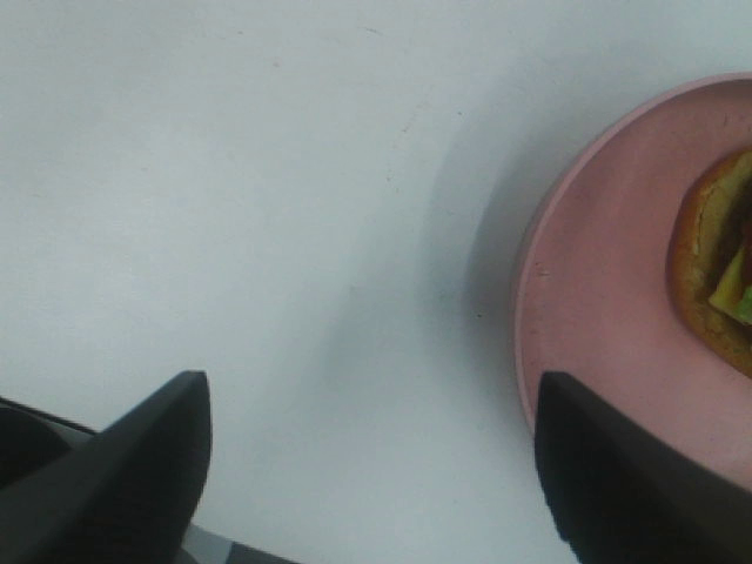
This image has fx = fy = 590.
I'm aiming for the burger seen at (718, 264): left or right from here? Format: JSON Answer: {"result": "right"}
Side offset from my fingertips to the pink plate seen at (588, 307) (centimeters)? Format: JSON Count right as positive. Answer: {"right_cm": 9.5}
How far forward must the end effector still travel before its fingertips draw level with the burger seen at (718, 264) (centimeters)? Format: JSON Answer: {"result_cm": 10.7}
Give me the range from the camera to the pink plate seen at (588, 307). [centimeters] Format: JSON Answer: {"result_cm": 25.7}
